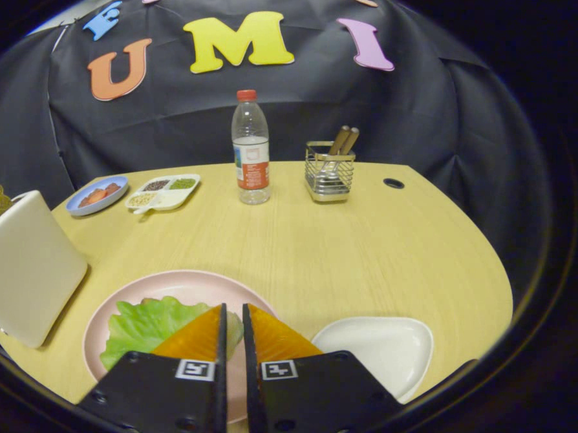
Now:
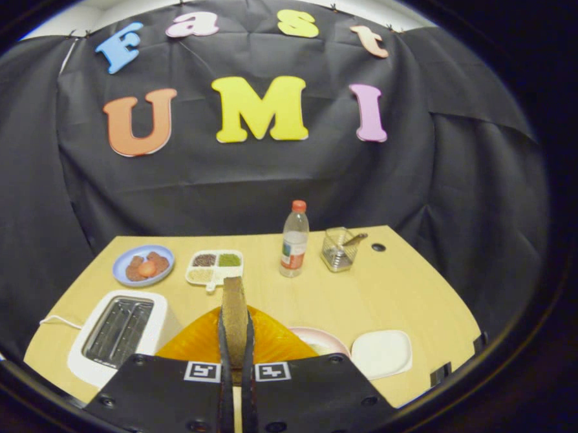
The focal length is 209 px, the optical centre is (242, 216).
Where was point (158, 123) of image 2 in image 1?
[134, 67]
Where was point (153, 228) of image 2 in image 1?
[131, 166]
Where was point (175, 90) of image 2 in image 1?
[150, 38]
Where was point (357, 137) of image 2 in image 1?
[355, 63]
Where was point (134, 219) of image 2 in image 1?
[114, 159]
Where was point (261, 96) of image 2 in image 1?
[235, 29]
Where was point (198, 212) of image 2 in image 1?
[174, 146]
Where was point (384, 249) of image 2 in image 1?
[401, 186]
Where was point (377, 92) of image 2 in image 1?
[372, 28]
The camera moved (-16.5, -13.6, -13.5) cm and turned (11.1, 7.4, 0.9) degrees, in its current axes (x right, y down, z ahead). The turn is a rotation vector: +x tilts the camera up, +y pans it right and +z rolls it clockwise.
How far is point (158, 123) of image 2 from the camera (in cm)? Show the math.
Match in image 1: (134, 67)
Lens distortion: too large to triangulate
Depth ≈ 70.0 cm
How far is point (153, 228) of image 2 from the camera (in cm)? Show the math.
Match in image 1: (131, 166)
Lens distortion: too large to triangulate
Depth ≈ 86.2 cm
